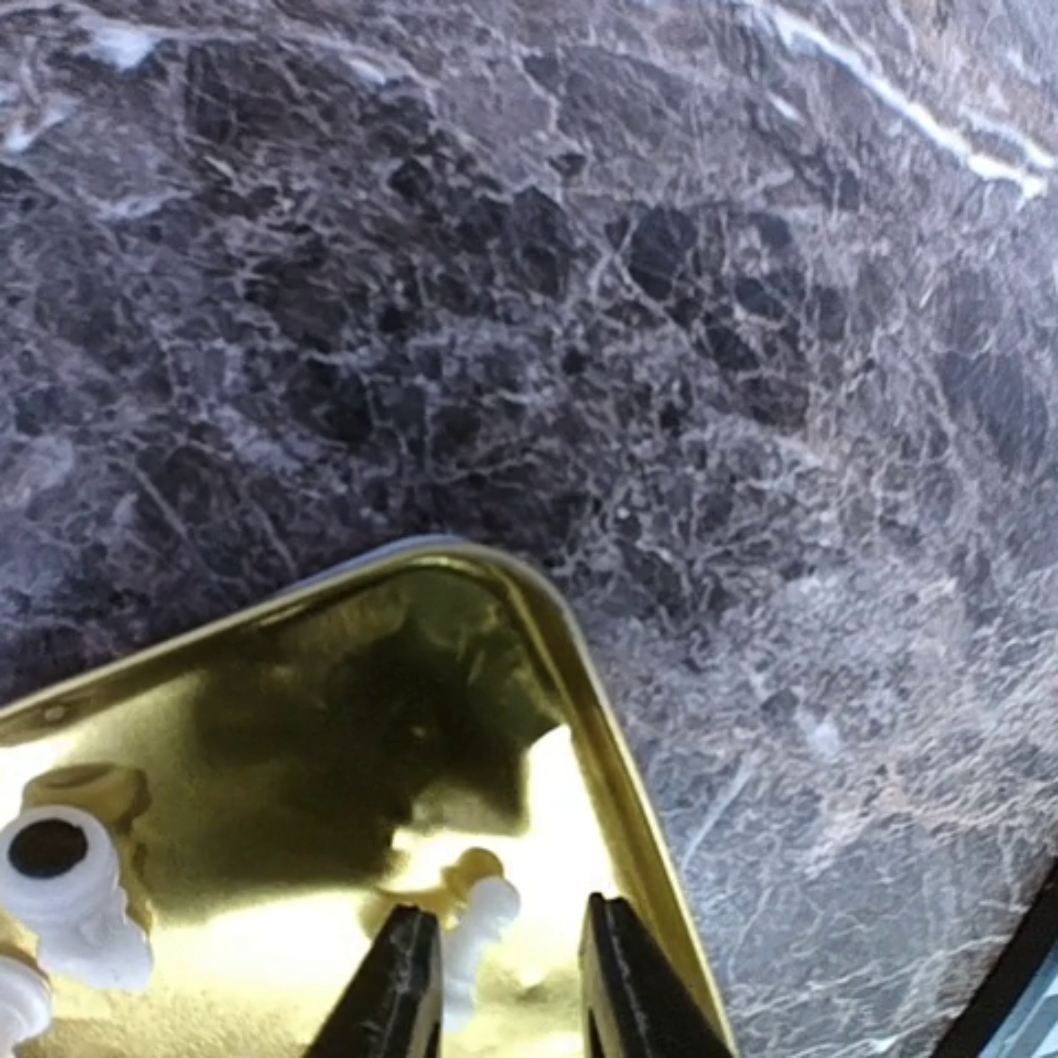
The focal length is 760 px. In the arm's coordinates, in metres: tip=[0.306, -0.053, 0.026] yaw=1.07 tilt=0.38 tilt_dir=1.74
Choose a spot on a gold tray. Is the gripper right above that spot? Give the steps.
Gold tray: pixel (393, 732)
Spot straight below the gripper: (487, 882)
Offset right in the image ~ -0.012 m
Offset up in the image ~ 0.026 m
Image right, in the arm's axes = (cos(yaw), sin(yaw)) = (cos(1.07), sin(1.07)) = (0.480, 0.877)
Image up, in the arm's axes = (-sin(yaw), cos(yaw)) = (-0.877, 0.480)
Move = offset right * image right + offset up * image up = -0.012 * (0.480, 0.877) + 0.026 * (-0.877, 0.480) = (-0.029, 0.002) m
New position = tip + move = (0.306, -0.053) + (-0.029, 0.002) = (0.277, -0.051) m
Distance to move = sqrt((-0.029)**2 + 0.002**2) = 0.029 m
Lined up (within 0.02 m)? 0.029 >= 0.02, so no
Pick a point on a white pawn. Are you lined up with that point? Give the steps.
White pawn: pixel (7, 1001)
Spot straight below the gripper: (487, 882)
Offset right in the image ~ -0.077 m
Offset up in the image ~ -0.014 m
Image right, in the arm's axes = (cos(yaw), sin(yaw)) = (cos(1.07), sin(1.07)) = (0.480, 0.877)
Image up, in the arm's axes = (-sin(yaw), cos(yaw)) = (-0.877, 0.480)
Move = offset right * image right + offset up * image up = -0.077 * (0.480, 0.877) + (-0.014) * (-0.877, 0.480) = (-0.025, -0.074) m
New position = tip + move = (0.306, -0.053) + (-0.025, -0.074) = (0.281, -0.127) m
Distance to move = sqrt((-0.025)**2 + (-0.074)**2) = 0.078 m
Lined up (within 0.02 m)? 0.078 >= 0.02, so no
